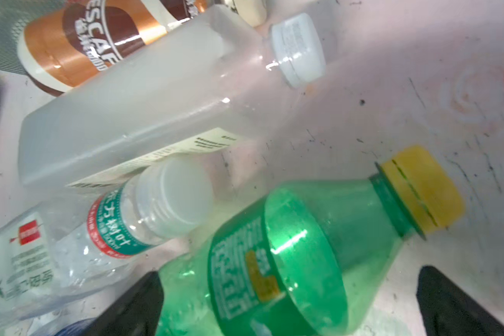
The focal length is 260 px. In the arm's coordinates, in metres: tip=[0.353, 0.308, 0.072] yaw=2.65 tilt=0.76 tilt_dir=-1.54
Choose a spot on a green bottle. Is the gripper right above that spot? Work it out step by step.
Green bottle: at (291, 252)
Going straight down, the gripper lands at: (284, 282)
Gap right in the picture ≈ 0.005 m
Gap up in the picture ≈ 0.010 m
Picture right, in the arm's axes = (cos(yaw), sin(yaw)) = (cos(2.65), sin(2.65)) = (-0.882, 0.472)
Picture up, in the arm's axes = (-sin(yaw), cos(yaw)) = (-0.472, -0.882)
Move = gap right × picture right + gap up × picture up = 0.005 × (-0.882, 0.472) + 0.010 × (-0.472, -0.882) = (-0.009, -0.006) m
Target = tip + move = (0.353, 0.308) + (-0.009, -0.006) = (0.344, 0.302) m
Length of the move = √((-0.009)² + (-0.006)²) = 0.011 m
Lined up (within 0.02 m)? 0.011 < 0.02, so yes
